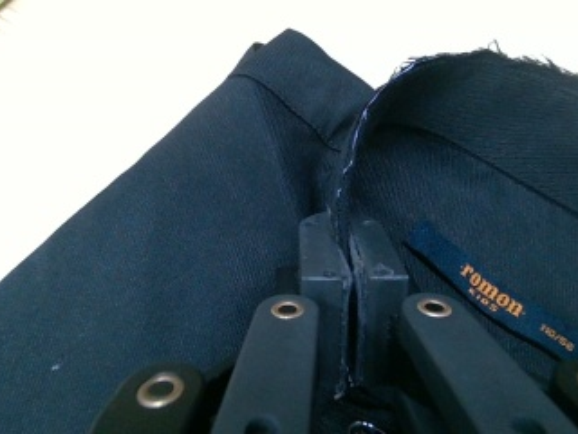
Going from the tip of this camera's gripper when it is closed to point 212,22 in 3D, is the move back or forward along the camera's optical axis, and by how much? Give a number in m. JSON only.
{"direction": "forward", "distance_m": 0.056}

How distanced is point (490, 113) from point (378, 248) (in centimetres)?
4.7

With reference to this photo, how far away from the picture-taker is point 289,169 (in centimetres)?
9.8

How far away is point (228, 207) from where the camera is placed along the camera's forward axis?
0.098 m

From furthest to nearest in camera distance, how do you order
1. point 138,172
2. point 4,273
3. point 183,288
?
point 4,273 → point 138,172 → point 183,288

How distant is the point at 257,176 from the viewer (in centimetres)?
9.8

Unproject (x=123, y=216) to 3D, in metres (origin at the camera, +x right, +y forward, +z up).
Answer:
(-0.047, 0.114, 0.000)

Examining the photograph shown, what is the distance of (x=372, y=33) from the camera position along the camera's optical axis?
0.524 ft

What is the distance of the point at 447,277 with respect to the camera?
93 mm

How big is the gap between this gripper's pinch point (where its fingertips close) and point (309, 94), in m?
0.047

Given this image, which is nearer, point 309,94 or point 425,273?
point 425,273

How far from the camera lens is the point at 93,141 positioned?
0.153 m

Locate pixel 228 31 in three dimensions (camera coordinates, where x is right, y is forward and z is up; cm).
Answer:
(-2.5, 16.6, 7.8)

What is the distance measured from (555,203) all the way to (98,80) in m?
0.169

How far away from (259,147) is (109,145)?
0.075 metres

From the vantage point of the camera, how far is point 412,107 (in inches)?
4.13

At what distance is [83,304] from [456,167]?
0.100 m

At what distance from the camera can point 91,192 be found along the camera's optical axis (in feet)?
0.476

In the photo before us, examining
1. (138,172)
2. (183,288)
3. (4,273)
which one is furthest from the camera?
(4,273)

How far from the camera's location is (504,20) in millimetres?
157

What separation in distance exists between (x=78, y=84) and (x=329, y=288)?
14.5 cm

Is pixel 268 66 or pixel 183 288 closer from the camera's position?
pixel 183 288

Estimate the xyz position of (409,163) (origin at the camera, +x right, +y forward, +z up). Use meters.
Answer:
(0.034, 0.108, 0.015)

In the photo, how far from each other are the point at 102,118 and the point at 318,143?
0.097 m

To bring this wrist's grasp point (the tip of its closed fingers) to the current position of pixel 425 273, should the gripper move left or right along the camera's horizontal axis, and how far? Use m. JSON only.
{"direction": "right", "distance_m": 0.021}

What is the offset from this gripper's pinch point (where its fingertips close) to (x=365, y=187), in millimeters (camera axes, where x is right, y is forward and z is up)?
(9, -5, 17)

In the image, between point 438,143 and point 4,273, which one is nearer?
point 438,143
